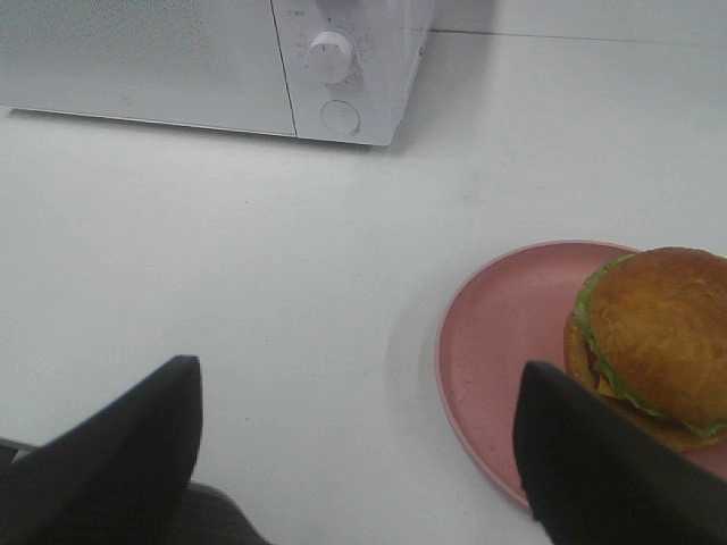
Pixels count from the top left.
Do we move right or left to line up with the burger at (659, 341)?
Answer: Right
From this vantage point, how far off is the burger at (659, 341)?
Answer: 28.0 centimetres
